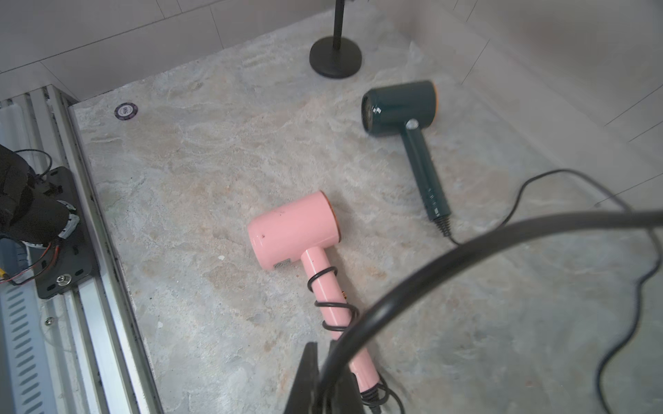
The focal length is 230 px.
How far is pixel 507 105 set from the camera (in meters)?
0.50

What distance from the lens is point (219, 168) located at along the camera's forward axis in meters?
0.41

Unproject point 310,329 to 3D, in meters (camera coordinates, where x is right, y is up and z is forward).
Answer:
(-0.029, -0.157, 0.308)

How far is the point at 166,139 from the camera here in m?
0.43

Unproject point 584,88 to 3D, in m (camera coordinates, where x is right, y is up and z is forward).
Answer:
(0.405, 0.176, 0.404)

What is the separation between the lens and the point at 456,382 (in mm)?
293

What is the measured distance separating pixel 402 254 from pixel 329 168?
0.603 feet

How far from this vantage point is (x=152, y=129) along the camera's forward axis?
0.43m

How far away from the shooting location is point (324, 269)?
291 millimetres

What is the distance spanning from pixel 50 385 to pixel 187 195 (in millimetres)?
275

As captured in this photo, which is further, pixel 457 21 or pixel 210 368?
pixel 457 21

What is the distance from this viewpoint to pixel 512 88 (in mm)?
482

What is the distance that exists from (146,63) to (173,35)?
8.8 centimetres

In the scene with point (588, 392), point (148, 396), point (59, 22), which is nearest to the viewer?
point (148, 396)

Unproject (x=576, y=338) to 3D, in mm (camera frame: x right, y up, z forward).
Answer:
(336, -168, 326)

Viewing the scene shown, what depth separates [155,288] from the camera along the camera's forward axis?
0.32 metres

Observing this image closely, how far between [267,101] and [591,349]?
63.4 cm

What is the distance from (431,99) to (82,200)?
598 millimetres

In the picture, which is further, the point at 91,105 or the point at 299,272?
the point at 91,105

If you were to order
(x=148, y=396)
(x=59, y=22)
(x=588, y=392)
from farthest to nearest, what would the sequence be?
(x=59, y=22), (x=588, y=392), (x=148, y=396)

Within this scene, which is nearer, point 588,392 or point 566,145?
point 588,392

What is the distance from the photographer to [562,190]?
0.43 metres

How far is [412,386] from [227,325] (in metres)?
0.25
